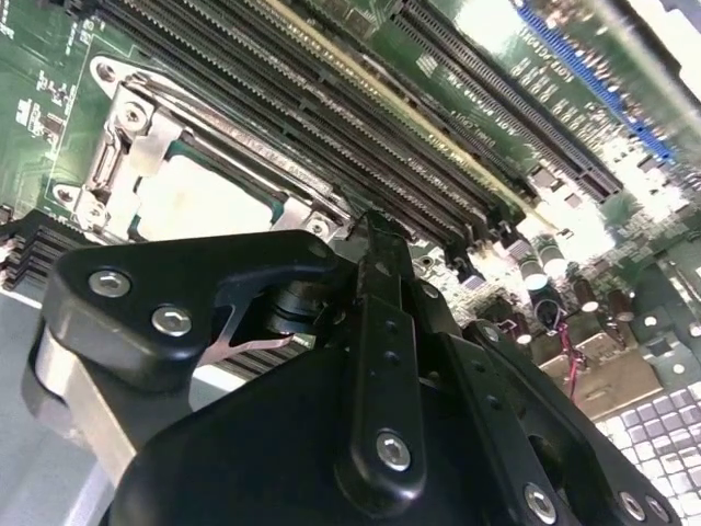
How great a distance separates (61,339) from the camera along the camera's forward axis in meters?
0.07

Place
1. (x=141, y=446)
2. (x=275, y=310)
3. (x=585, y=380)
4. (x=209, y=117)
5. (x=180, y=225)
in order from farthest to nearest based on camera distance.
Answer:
(x=585, y=380), (x=180, y=225), (x=209, y=117), (x=275, y=310), (x=141, y=446)

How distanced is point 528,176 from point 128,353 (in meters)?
0.13

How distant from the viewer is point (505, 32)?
4.59 inches

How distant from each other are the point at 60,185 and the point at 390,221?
0.12 meters

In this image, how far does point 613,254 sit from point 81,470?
22.2cm

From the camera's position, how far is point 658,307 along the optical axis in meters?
0.16

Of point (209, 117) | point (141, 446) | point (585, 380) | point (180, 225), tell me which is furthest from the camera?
point (585, 380)

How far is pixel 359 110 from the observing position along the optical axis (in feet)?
0.43

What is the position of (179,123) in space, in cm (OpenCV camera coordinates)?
(-5.3, -4.3, 13.6)

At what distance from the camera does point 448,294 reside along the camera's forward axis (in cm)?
18.1

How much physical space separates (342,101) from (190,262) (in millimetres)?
72

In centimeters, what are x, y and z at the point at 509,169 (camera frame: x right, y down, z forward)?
(5.3, -3.0, 14.2)

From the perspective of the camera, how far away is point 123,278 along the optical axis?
2.86 inches

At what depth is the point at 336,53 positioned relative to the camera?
0.399 ft

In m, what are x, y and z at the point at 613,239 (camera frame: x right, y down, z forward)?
(0.097, -0.008, 0.157)

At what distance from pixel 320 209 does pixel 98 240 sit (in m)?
0.09

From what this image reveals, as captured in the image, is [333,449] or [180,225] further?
[180,225]

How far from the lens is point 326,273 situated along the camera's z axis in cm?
11.1

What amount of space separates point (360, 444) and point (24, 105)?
15.5 cm

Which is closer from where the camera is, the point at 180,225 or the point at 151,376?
the point at 151,376

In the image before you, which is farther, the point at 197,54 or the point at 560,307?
the point at 560,307

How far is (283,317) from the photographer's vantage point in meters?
0.11
